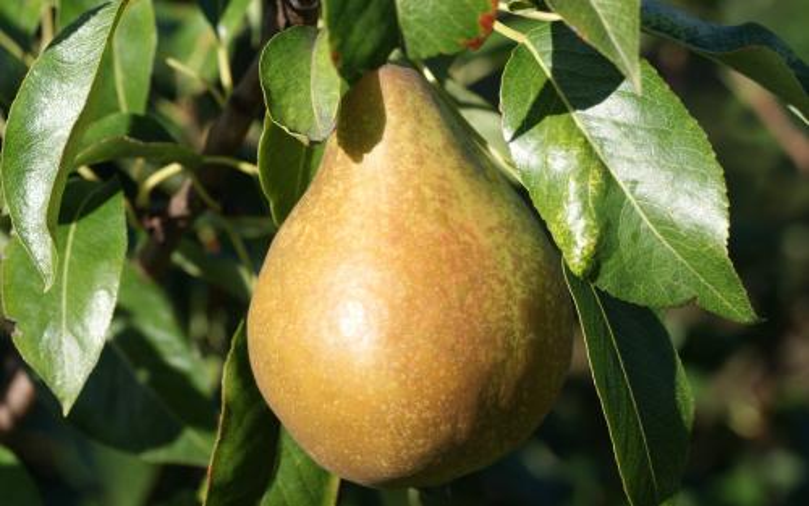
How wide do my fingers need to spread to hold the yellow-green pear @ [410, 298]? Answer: I'd say 7.4 cm.
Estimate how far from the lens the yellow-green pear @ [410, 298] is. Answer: The yellow-green pear @ [410, 298] sits about 46.8 cm away.
